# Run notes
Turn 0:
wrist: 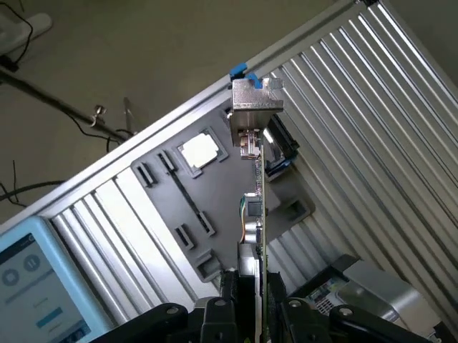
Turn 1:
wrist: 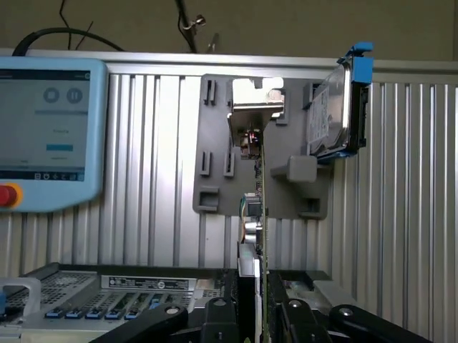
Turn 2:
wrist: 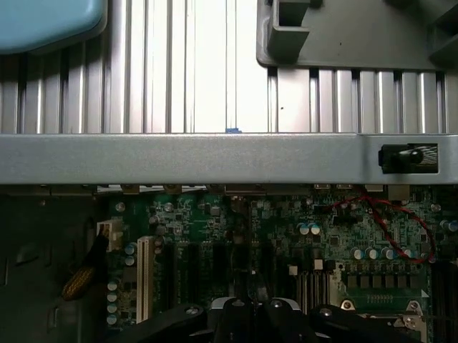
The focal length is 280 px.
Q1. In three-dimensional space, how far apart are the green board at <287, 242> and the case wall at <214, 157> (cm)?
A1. 17.1

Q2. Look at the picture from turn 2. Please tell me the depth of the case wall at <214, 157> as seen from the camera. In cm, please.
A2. 9.1

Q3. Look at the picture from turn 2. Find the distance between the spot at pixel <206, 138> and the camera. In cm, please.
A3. 9.1

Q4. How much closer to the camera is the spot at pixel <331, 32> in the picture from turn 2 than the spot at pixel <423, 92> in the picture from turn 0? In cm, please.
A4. 19.6

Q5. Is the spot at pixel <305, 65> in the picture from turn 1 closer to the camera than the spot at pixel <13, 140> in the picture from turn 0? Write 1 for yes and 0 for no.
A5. 1

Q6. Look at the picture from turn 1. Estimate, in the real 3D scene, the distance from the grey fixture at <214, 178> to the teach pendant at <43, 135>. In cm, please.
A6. 25.9

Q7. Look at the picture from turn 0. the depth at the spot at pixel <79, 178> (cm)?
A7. 43.8

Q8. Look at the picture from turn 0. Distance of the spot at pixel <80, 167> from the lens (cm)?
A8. 130.4

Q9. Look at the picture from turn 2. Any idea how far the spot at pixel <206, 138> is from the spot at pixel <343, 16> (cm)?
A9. 24.9

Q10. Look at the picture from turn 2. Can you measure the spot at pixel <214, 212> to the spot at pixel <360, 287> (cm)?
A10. 13.6

